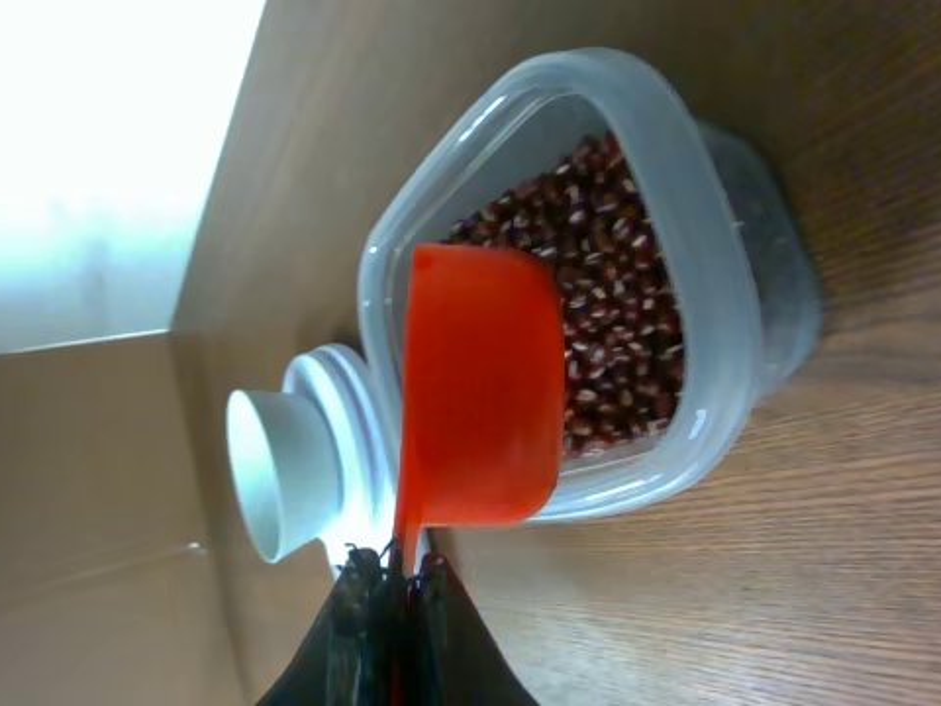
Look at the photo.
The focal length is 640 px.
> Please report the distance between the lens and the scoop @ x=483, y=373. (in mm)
109
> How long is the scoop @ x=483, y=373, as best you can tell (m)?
0.052
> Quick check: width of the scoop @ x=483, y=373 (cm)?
2.8
